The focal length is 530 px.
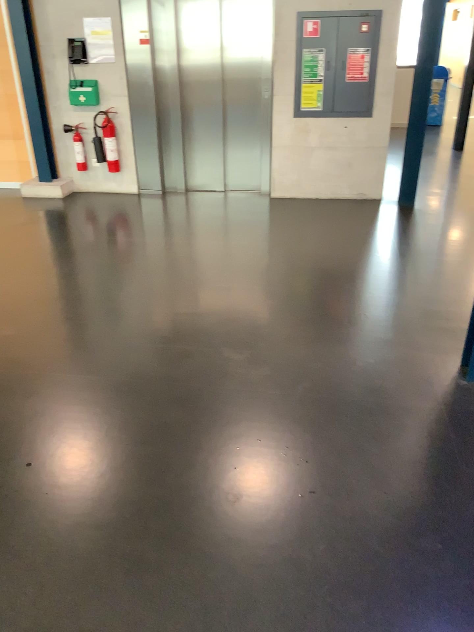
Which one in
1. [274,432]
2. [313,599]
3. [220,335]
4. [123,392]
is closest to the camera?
[313,599]

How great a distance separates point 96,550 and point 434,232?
13.1 feet

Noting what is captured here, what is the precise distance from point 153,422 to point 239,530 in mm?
727

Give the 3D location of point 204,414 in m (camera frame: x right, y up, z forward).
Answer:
(-0.15, -0.49, 2.46)

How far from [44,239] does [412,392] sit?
11.6ft

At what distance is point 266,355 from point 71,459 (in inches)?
46.4

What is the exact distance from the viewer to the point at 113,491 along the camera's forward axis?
2.04 meters

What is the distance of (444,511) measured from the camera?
193 cm

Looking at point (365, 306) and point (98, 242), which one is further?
point (98, 242)

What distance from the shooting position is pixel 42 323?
3.29 m

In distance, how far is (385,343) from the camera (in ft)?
9.88

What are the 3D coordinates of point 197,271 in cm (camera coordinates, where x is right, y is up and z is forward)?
(-29, 29, 400)

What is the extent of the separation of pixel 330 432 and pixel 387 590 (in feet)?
2.49

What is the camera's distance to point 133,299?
3600mm

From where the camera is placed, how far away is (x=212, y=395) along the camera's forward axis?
260 centimetres

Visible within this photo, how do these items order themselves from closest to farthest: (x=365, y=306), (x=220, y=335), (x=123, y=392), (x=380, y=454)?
(x=380, y=454) → (x=123, y=392) → (x=220, y=335) → (x=365, y=306)

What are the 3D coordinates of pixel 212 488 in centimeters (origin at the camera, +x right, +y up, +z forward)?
(-9, -70, 204)

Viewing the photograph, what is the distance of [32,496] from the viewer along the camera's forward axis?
2014 millimetres

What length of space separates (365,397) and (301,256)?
1895mm

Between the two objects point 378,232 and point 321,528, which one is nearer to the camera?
point 321,528

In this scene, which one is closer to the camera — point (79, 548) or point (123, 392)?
point (79, 548)

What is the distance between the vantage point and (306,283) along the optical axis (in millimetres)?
3762

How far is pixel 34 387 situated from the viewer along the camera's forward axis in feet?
8.74
